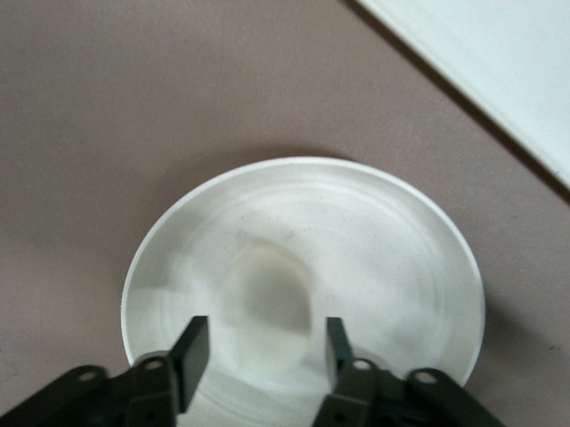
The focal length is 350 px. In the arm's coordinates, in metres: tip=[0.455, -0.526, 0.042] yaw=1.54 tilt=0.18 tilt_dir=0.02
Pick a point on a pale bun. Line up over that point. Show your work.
Pale bun: pixel (268, 299)
Spot straight below the gripper: (269, 308)
Offset right in the picture ≈ 0.000 m
Offset up in the picture ≈ 0.006 m
Picture right, in the arm's axes = (cos(yaw), sin(yaw)) = (cos(1.54), sin(1.54)) = (0.031, 1.000)
Picture up, in the arm's axes = (-sin(yaw), cos(yaw)) = (-1.000, 0.031)
Move = offset right × picture right + offset up × picture up = 0.000 × (0.031, 1.000) + 0.006 × (-1.000, 0.031) = (-0.006, 0.000) m
New position = tip + move = (0.455, -0.526) + (-0.006, 0.000) = (0.449, -0.526) m
Distance to move = √((-0.006)² + 0.000²) = 0.006 m
Lined up already (within 0.02 m)? 0.006 < 0.02, so yes
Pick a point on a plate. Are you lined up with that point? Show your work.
Plate: pixel (401, 240)
Spot straight below the gripper: (269, 308)
Offset right in the picture ≈ 0.071 m
Offset up in the picture ≈ 0.042 m
Picture right, in the arm's axes = (cos(yaw), sin(yaw)) = (cos(1.54), sin(1.54)) = (0.031, 1.000)
Picture up, in the arm's axes = (-sin(yaw), cos(yaw)) = (-1.000, 0.031)
Move = offset right × picture right + offset up × picture up = 0.071 × (0.031, 1.000) + 0.042 × (-1.000, 0.031) = (-0.040, 0.072) m
New position = tip + move = (0.455, -0.526) + (-0.040, 0.072) = (0.415, -0.454) m
Distance to move = √((-0.040)² + 0.072²) = 0.082 m
Lined up (within 0.02 m)? 0.082 ≥ 0.02, so no
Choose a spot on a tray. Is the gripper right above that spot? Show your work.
Tray: pixel (499, 70)
Spot straight below the gripper: (269, 308)
Offset right in the picture ≈ 0.115 m
Offset up in the picture ≈ 0.127 m
Picture right, in the arm's axes = (cos(yaw), sin(yaw)) = (cos(1.54), sin(1.54)) = (0.031, 1.000)
Picture up, in the arm's axes = (-sin(yaw), cos(yaw)) = (-1.000, 0.031)
Move = offset right × picture right + offset up × picture up = 0.115 × (0.031, 1.000) + 0.127 × (-1.000, 0.031) = (-0.123, 0.119) m
New position = tip + move = (0.455, -0.526) + (-0.123, 0.119) = (0.332, -0.407) m
Distance to move = √((-0.123)² + 0.119²) = 0.171 m
Lined up (within 0.02 m)? 0.171 ≥ 0.02, so no
